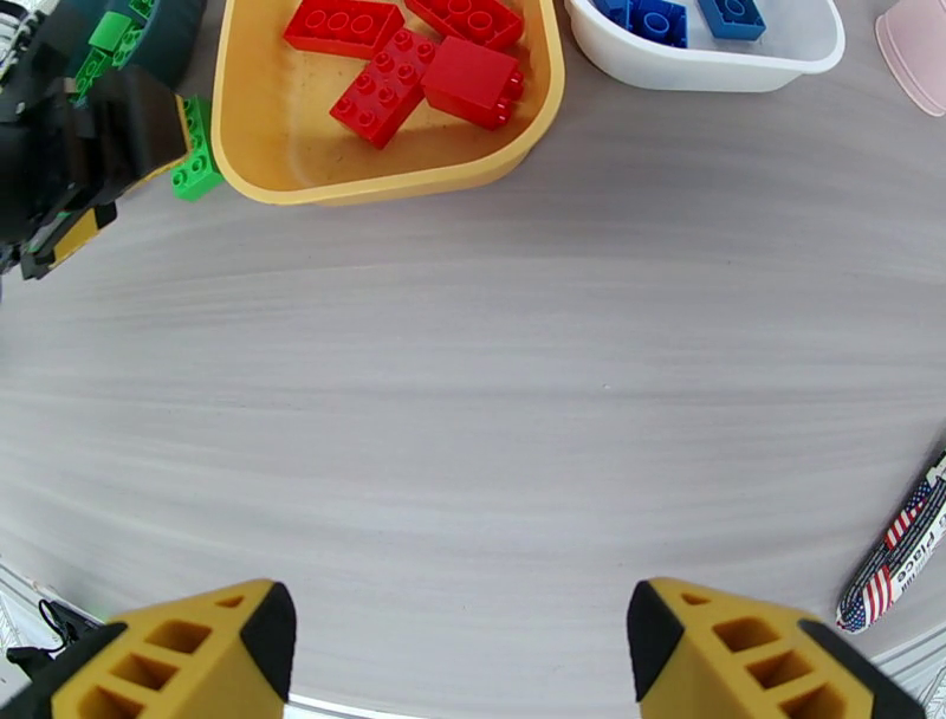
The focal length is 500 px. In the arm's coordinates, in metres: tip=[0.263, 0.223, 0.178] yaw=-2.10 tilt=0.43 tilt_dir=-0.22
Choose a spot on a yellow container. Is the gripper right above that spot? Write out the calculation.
Yellow container: pixel (284, 153)
Where the gripper would land: (519, 438)
Error right in the picture ≈ -0.125 m
Error up in the picture ≈ 0.156 m
Picture right, in the arm's axes = (cos(yaw), sin(yaw)) = (cos(-2.10), sin(-2.10)) = (-0.505, -0.863)
Picture up, in the arm's axes = (-sin(yaw), cos(yaw)) = (0.863, -0.505)
Move = error right × picture right + error up × picture up = -0.125 × (-0.505, -0.863) + 0.156 × (0.863, -0.505) = (0.198, 0.029) m
New position = tip + move = (0.263, 0.223) + (0.198, 0.029) = (0.461, 0.252) m
Length of the move = √(0.198² + 0.029²) = 0.200 m
Lined up (within 0.02 m)? 0.200 ≥ 0.02, so no
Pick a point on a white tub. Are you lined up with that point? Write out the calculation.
White tub: pixel (803, 38)
Where the gripper would land: (519, 438)
Error right in the picture ≈ 0.175 m
Error up in the picture ≈ 0.226 m
Picture right, in the arm's axes = (cos(yaw), sin(yaw)) = (cos(-2.10), sin(-2.10)) = (-0.505, -0.863)
Picture up, in the arm's axes = (-sin(yaw), cos(yaw)) = (0.863, -0.505)
Move = error right × picture right + error up × picture up = 0.175 × (-0.505, -0.863) + 0.226 × (0.863, -0.505) = (0.107, -0.265) m
New position = tip + move = (0.263, 0.223) + (0.107, -0.265) = (0.370, -0.042) m
Length of the move = √(0.107² + (-0.265)²) = 0.286 m
Lined up (within 0.02 m)? 0.286 ≥ 0.02, so no
